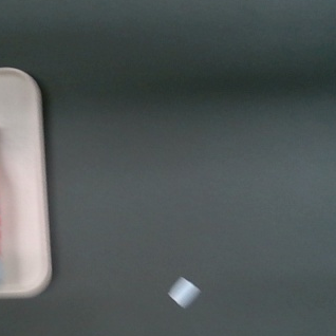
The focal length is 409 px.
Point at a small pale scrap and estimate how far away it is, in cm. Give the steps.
Location: (184, 293)
Endpoints: (173, 284), (194, 301)
Size in pixels = sqrt((194 - 173)^2 + (301 - 284)^2) = 27 px
Real size ≈ 3.3 cm
Distance from the camera = focal length * real size / size in pixels = 409 * 3.3 / 27 = 50.0 cm
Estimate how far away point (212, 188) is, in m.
0.492
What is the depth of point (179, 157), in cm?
48.9
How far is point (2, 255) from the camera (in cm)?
50.4
